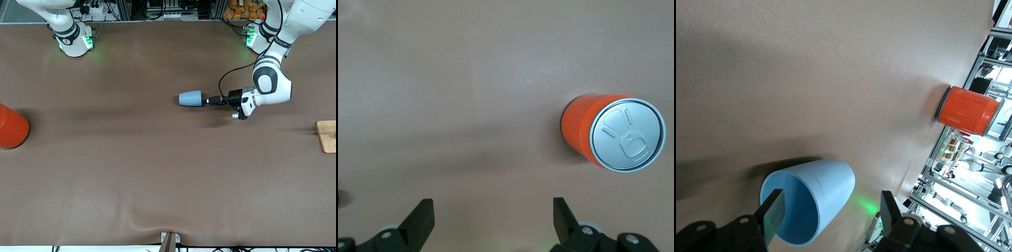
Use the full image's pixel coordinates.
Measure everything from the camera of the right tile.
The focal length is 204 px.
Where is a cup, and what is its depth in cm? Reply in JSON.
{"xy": [825, 191], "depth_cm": 19.9}
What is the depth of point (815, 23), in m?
0.187
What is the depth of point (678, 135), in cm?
13.5
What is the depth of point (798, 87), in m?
0.202
